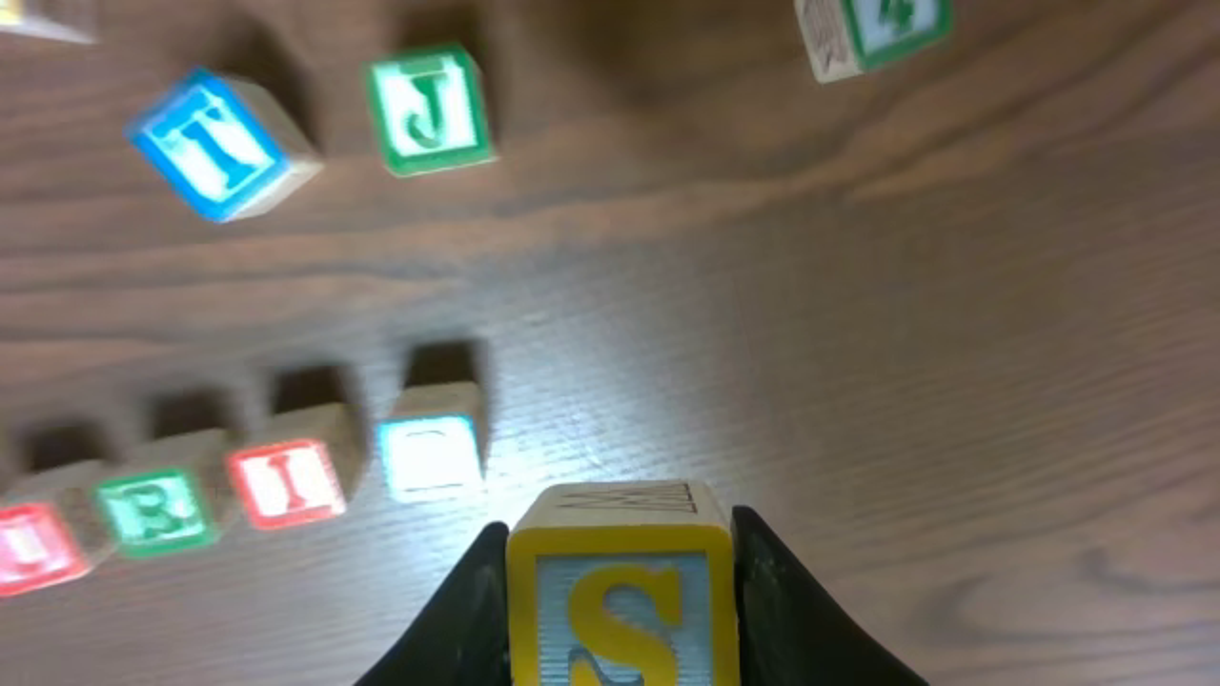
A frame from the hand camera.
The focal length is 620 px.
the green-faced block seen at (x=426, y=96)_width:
3.1 centimeters
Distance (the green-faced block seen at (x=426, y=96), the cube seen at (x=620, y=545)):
14.5 centimeters
